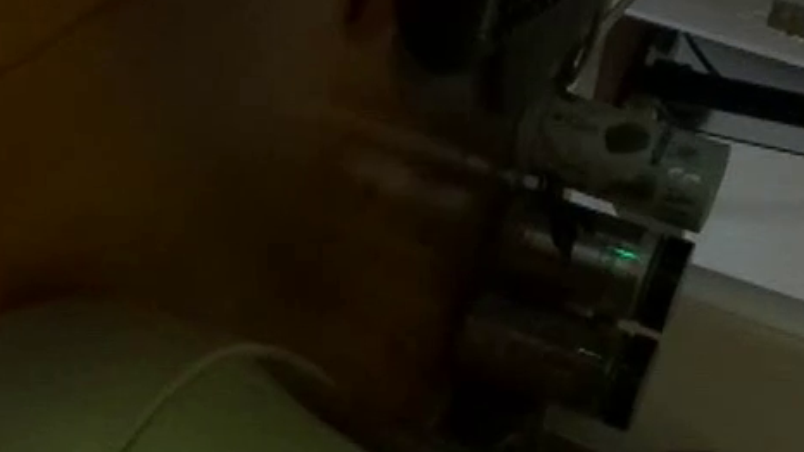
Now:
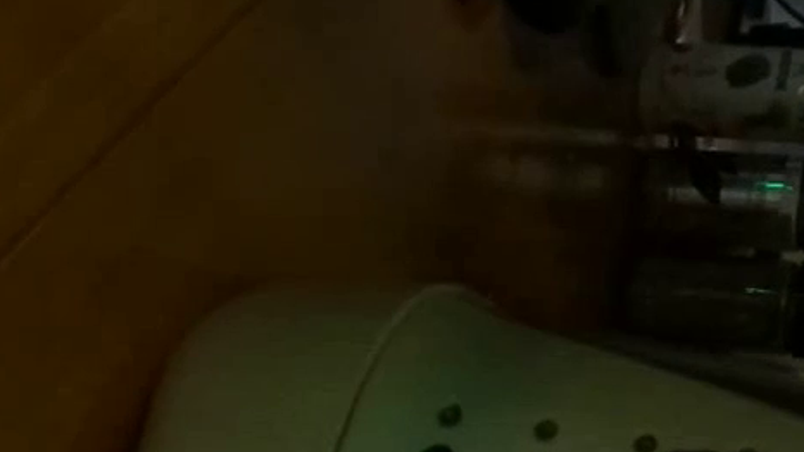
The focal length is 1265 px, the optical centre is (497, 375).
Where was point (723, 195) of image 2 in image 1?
[576, 250]
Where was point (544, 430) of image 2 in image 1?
out of view
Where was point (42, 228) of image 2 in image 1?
out of view
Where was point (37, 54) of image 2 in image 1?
out of view
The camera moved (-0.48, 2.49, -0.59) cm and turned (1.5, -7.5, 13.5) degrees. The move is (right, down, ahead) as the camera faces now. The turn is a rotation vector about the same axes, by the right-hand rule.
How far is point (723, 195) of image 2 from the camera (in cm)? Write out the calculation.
In image 1: (576, 250)
Lens distortion: small
Corrected for the turn = (576, 250) rotated by (-1.5, 7.5, -13.5) degrees = (714, 247)
Disparity in y = 247 - 195 = 52 px
Pixels from centre = 247 - 375 = -128 px
Depth = (focal length * move down - pixels from centre * move ahead) / disparity = (1265 * 2.49 - (-128) * (-0.59)) / 52 = (3149.85 - 75.52) / 52 = 3074.33 / 52 = 59.1 cm
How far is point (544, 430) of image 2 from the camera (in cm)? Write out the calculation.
In image 1: out of view, so can't triangulate
Depth by eye ≈ 19.7 cm
